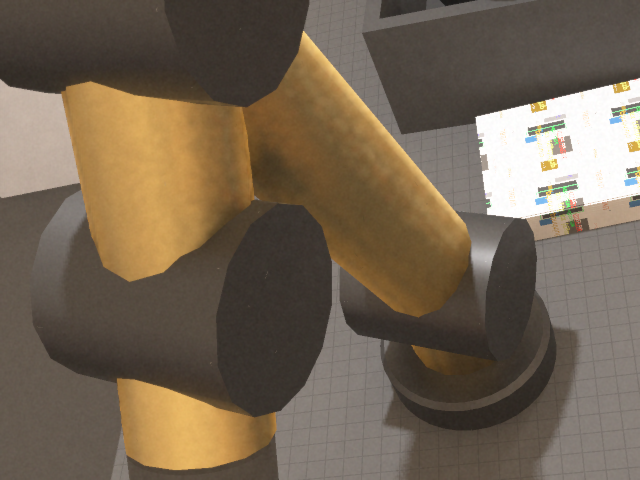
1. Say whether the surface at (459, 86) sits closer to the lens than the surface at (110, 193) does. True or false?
False.
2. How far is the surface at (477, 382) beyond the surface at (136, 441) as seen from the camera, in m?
Around 0.243 meters deeper.
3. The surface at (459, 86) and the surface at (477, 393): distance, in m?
Best guess: 0.293 meters.
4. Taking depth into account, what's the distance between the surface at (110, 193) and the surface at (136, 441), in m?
I get 0.120 meters.
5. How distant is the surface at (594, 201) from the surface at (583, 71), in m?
It comes to 0.132 meters.
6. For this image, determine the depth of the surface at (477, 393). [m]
It's about 0.704 meters away.
